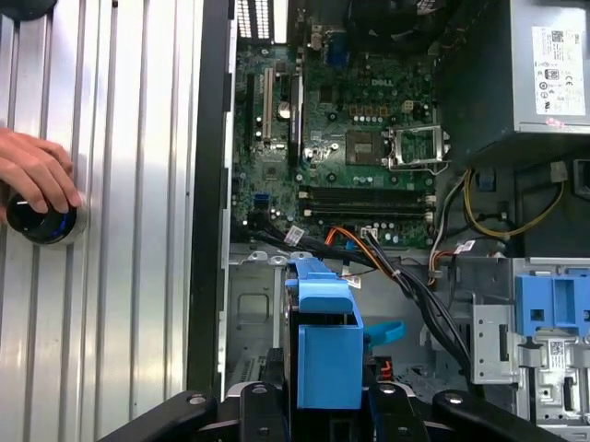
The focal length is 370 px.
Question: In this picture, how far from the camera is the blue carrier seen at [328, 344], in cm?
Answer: 11.4 centimetres

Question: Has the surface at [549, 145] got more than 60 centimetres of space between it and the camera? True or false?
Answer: False

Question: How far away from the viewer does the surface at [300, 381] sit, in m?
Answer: 0.113 metres

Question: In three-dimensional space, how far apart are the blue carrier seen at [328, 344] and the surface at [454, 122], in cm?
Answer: 37.0 centimetres

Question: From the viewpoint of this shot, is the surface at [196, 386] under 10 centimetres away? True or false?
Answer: False

